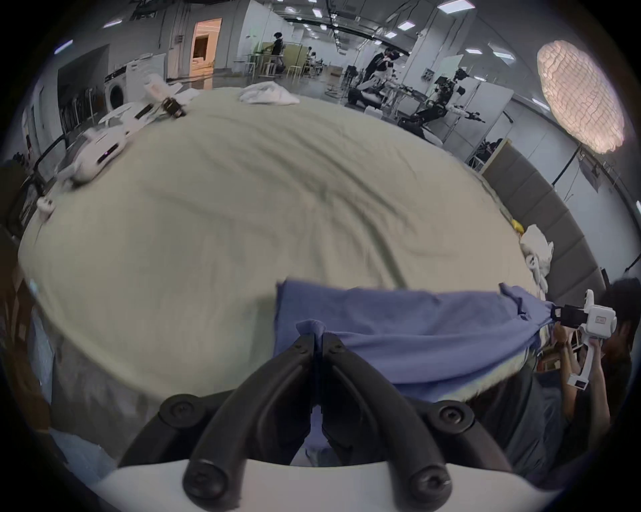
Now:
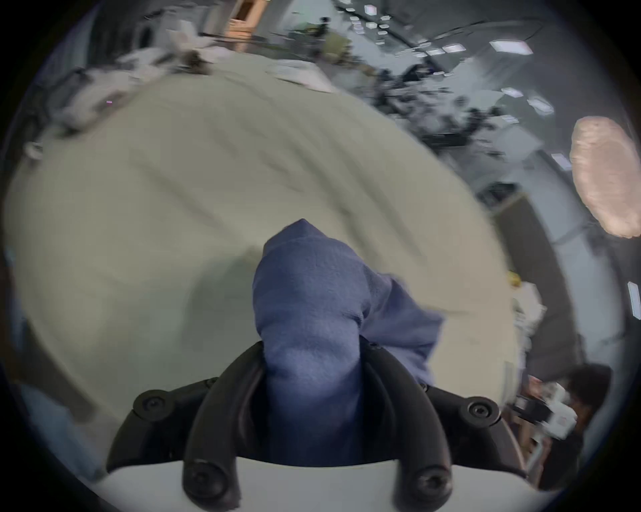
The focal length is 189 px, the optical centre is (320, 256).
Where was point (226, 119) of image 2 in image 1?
[210, 143]
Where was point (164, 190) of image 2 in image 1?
[172, 200]
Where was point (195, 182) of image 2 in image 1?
[195, 190]
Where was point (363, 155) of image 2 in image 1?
[332, 143]
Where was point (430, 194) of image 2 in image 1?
[406, 161]
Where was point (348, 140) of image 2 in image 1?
[317, 135]
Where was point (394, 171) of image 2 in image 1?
[365, 149]
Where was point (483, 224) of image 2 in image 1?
[475, 180]
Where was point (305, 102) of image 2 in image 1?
[274, 115]
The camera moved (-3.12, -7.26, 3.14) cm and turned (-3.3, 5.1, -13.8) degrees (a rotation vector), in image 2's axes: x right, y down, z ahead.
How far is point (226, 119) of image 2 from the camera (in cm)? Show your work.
Same point in image 1: (210, 143)
Lens distortion: too large to triangulate
Estimated depth ≈ 25.3 cm
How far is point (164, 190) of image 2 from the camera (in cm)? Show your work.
Same point in image 1: (172, 200)
Lens distortion: too large to triangulate
Estimated depth ≈ 16.3 cm
